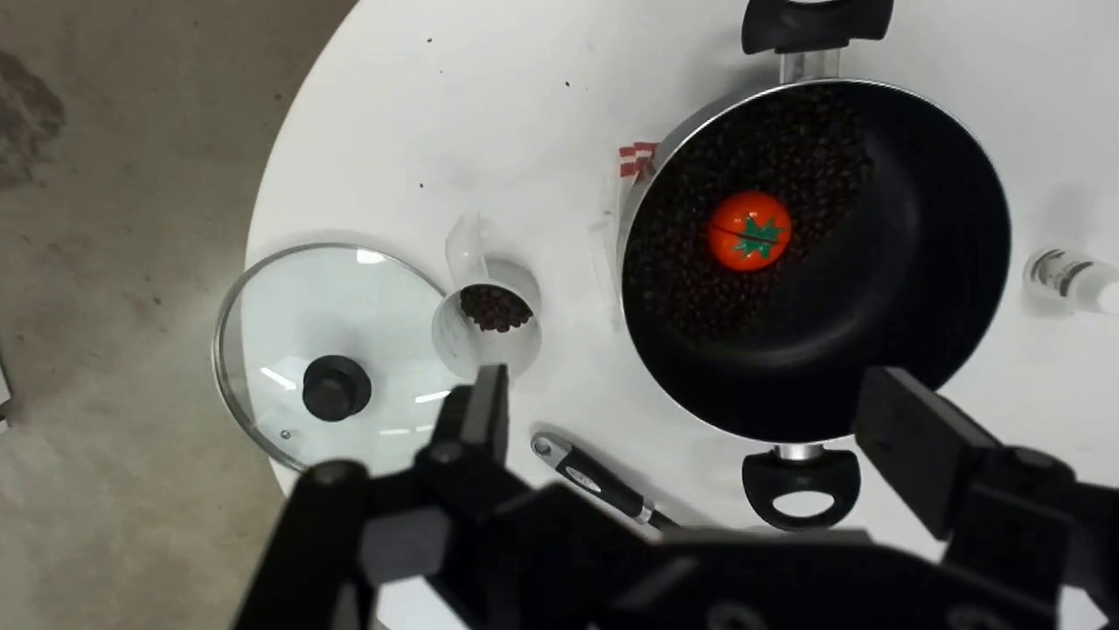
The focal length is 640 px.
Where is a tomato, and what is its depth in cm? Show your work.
Location: (748, 230)
Opposite edges: (707, 231), (791, 231)
Apparent span = 791 − 707 = 84 px
Actual span ≈ 6.3 cm
Distance from the camera = focal length × actual span / apparent span = 640 × 6.3 / 84 = 48.0 cm
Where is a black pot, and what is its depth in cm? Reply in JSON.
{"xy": [919, 350], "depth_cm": 44.3}
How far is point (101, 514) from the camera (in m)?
1.627
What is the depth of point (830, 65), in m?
0.435
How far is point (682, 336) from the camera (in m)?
0.527
